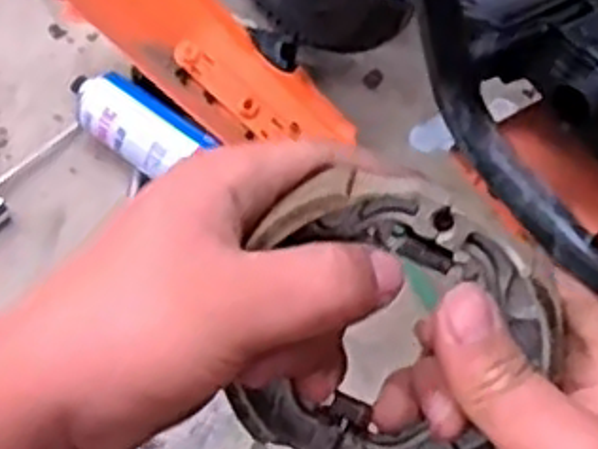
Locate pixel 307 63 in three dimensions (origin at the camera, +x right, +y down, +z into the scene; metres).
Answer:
(0.009, -0.171, 1.131)

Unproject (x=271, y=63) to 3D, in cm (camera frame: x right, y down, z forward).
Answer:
(-2.9, -16.4, 108.5)

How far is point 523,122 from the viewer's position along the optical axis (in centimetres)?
85.6

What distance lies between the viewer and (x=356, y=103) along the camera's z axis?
3.724ft

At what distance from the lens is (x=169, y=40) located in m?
1.079

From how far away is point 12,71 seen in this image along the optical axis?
114.4cm

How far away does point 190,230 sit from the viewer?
1.018ft

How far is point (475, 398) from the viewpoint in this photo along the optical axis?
1.008ft

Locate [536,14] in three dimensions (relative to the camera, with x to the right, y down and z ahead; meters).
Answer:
(0.174, -0.154, 0.783)

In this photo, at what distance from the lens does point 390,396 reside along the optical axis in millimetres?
334

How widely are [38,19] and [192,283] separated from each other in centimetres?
94.6

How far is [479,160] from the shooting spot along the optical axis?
0.753 metres

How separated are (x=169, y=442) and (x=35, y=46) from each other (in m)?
0.478

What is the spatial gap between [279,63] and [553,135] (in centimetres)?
34.5

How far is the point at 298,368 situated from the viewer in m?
0.326

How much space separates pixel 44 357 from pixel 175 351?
0.040 m
